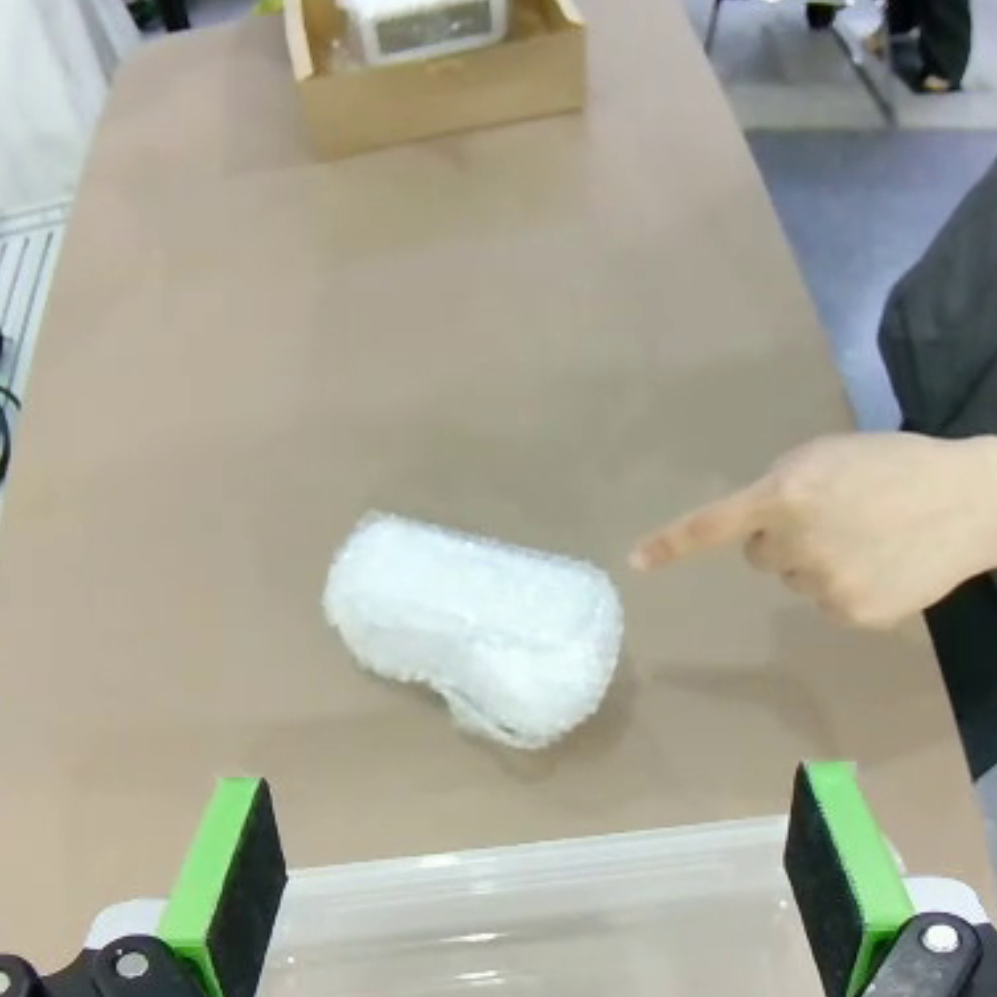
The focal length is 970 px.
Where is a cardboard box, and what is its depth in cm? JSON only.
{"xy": [442, 104], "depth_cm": 76.1}
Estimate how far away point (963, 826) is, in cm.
48.3
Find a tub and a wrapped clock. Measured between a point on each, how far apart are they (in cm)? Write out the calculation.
Tub: pixel (546, 940), depth ≈ 47.0 cm
Wrapped clock: pixel (472, 622), depth ≈ 47.0 cm
Gap in the image plane ≈ 17.2 cm
Depth gap = 47.0 − 47.0 = 0.0 cm
Total distance = √(gap in the image plane² + depth gap²) = √(17.2² + 0.0²) = 17.2 cm
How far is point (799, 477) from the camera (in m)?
0.391
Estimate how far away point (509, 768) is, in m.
0.517
